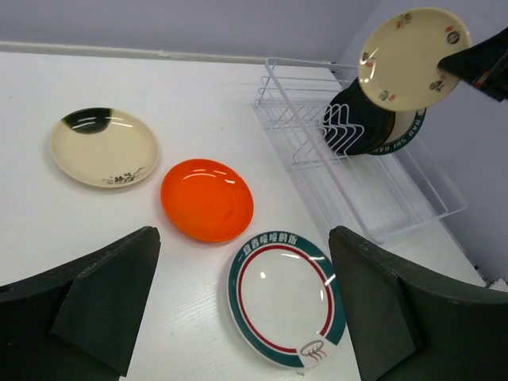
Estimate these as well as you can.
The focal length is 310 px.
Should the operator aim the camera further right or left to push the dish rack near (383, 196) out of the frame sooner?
Left
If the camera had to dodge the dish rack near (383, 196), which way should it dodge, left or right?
Left
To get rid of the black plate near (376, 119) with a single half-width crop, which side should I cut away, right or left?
Right
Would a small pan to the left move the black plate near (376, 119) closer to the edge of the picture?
Yes
